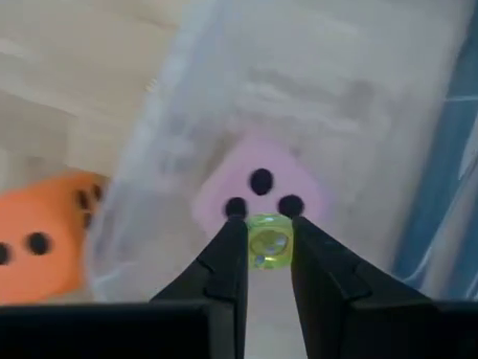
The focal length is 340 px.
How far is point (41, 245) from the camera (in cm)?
22.8
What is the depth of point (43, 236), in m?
0.227
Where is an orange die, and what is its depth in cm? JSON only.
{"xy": [25, 224], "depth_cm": 22.5}
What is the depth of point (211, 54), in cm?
29.5
